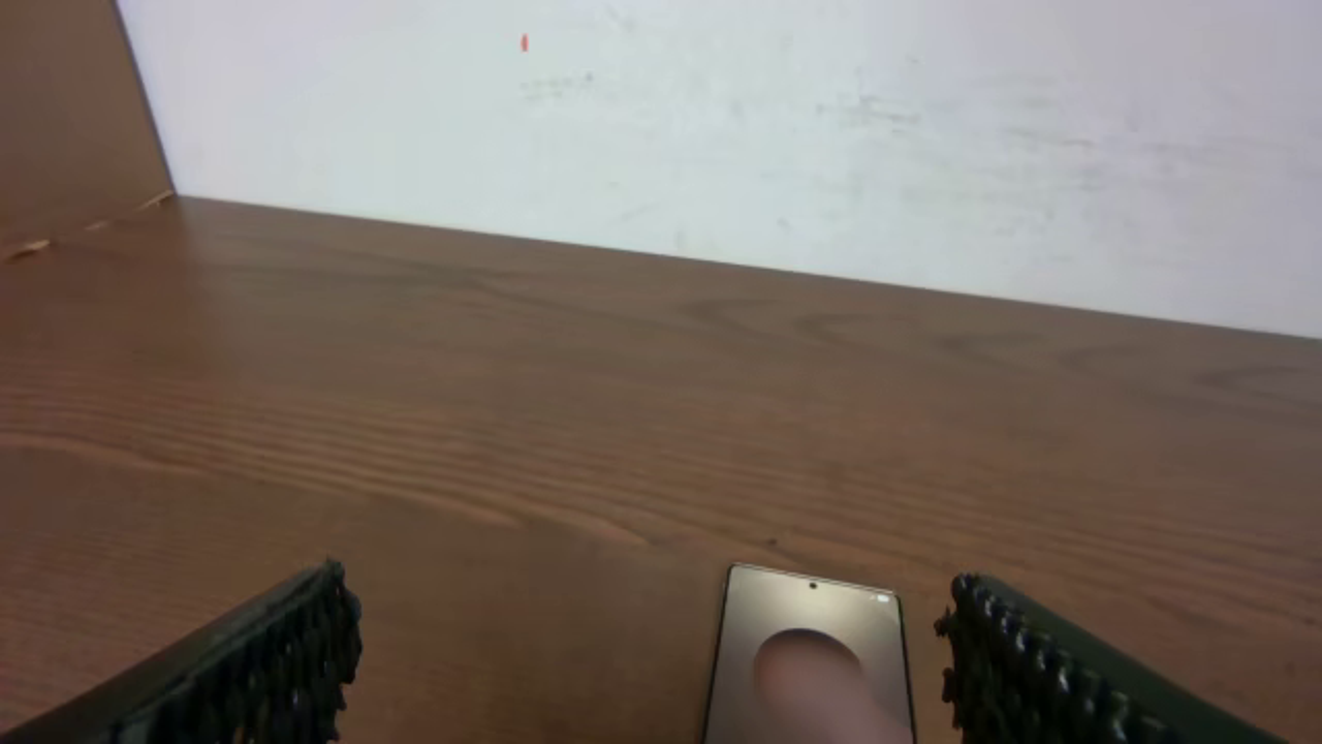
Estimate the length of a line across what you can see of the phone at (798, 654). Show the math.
True size ≈ 7.9 cm
Edges: (715, 654), (905, 654)
Apparent size = 905 - 715 = 190 px
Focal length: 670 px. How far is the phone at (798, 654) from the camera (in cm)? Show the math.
Depth = focal length * true size / apparent size = 670 * 7.9 / 190 = 27.9 cm
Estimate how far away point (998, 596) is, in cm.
8.6
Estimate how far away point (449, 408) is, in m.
0.401
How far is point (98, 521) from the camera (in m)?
0.305
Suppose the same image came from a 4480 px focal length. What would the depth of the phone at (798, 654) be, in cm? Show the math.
Depth = focal length * true size / apparent size = 4480 * 7.9 / 190 = 186.3 cm
